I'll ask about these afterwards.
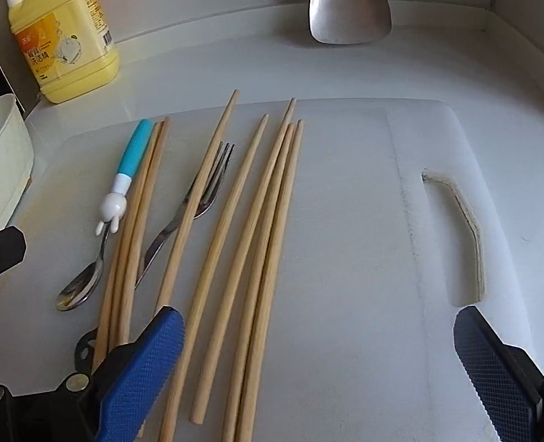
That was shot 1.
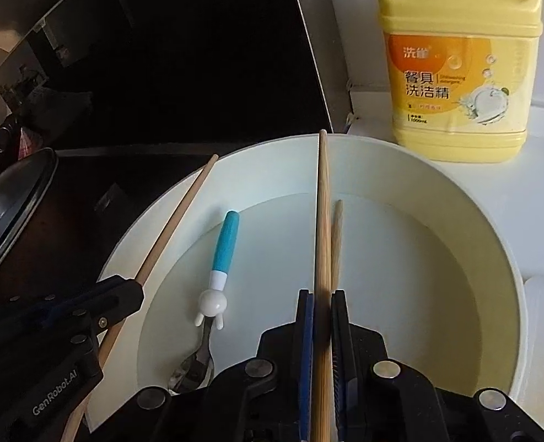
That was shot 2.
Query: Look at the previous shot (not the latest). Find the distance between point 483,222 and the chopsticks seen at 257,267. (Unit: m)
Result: Estimated: 0.137 m.
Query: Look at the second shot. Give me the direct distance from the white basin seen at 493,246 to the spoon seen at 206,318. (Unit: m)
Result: Roughly 0.201 m.
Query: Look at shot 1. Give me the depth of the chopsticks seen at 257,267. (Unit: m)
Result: 0.177 m, roughly.
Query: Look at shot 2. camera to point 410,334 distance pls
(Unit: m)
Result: Approximately 0.196 m.
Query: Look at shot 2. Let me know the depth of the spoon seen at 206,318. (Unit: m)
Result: Around 0.244 m.
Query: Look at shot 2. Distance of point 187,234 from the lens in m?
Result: Roughly 0.303 m.
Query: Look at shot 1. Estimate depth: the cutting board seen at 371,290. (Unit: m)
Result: That's 0.165 m.
